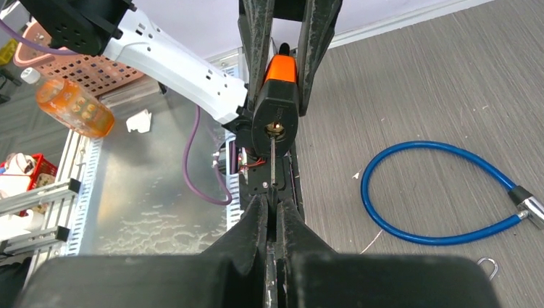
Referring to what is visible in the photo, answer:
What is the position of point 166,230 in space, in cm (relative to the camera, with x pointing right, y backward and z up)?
(-20.1, -60.0, -14.8)

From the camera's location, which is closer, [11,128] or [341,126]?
[341,126]

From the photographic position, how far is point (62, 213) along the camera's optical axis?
711mm

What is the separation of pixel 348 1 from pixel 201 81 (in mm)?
447

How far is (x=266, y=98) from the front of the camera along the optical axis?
0.504 ft

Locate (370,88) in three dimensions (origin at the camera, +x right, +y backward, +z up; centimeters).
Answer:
(19.5, -61.7, 13.0)

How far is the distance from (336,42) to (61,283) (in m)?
0.741

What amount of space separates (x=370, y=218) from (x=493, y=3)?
1.690ft

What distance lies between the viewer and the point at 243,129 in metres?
0.503

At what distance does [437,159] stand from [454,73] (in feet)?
0.602

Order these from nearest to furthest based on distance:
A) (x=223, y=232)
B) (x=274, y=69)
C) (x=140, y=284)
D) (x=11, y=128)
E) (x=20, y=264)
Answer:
(x=140, y=284) → (x=274, y=69) → (x=223, y=232) → (x=20, y=264) → (x=11, y=128)

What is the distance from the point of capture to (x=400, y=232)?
45.8 centimetres

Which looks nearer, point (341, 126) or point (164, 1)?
point (341, 126)

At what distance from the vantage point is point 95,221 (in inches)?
26.33

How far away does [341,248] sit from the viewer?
0.486 metres

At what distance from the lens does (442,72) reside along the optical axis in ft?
1.914

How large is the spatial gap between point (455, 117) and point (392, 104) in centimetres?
10.8

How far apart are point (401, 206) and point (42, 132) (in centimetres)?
266.7

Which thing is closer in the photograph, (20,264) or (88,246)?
(88,246)

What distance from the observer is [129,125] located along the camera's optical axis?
77.8 cm

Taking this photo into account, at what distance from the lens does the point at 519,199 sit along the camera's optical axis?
42.3cm

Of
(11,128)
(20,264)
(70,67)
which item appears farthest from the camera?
(11,128)

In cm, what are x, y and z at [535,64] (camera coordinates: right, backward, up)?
(45.7, -53.3, 15.5)
